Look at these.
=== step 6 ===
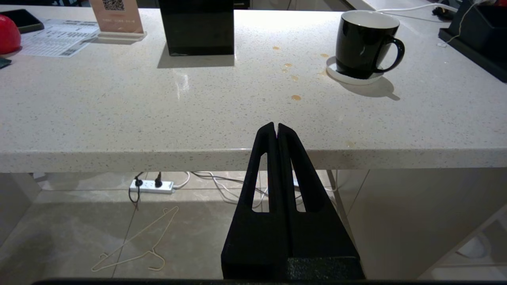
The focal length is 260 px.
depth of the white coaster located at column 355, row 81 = 18 inches
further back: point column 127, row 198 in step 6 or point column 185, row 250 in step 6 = Point column 127, row 198 in step 6
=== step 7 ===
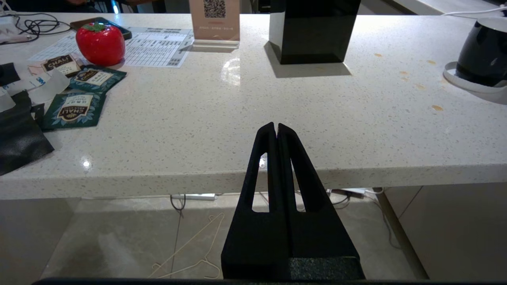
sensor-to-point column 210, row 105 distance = 16 inches
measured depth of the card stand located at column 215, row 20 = 22 inches
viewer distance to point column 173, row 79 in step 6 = 18 inches
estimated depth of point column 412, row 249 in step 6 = 27 inches
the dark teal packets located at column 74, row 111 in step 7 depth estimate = 15 inches
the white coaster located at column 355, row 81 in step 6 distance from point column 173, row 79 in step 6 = 13 inches
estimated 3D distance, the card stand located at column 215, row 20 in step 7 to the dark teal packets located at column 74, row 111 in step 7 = 13 inches
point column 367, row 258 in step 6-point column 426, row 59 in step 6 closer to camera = Point column 426, row 59 in step 6
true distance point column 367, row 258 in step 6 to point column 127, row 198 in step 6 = 44 inches
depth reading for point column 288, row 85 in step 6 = 18 inches
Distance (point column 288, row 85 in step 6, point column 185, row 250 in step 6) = 36 inches
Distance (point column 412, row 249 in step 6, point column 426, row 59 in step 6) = 20 inches
